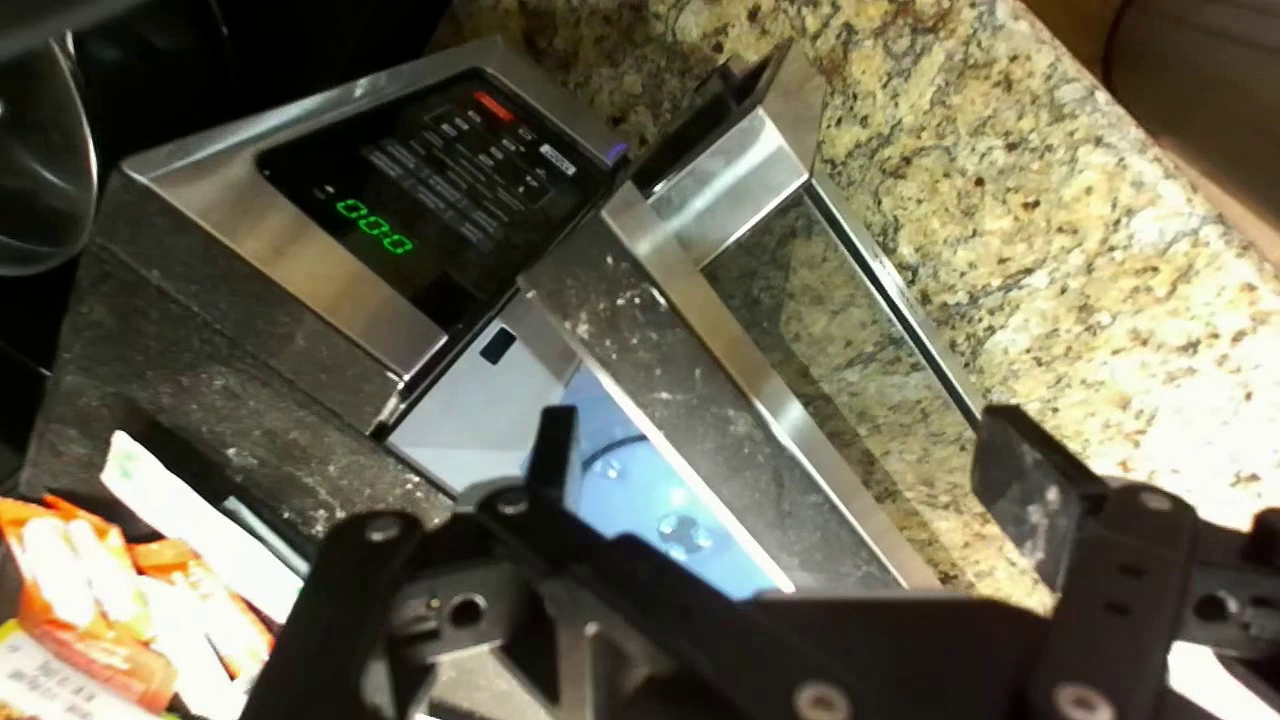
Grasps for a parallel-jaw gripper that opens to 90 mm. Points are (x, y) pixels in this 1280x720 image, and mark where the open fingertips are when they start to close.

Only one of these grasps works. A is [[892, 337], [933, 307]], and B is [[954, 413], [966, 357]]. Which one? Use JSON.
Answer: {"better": "A", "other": "slips"}

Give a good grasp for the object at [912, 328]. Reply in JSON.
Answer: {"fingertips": [[909, 367], [964, 338]]}

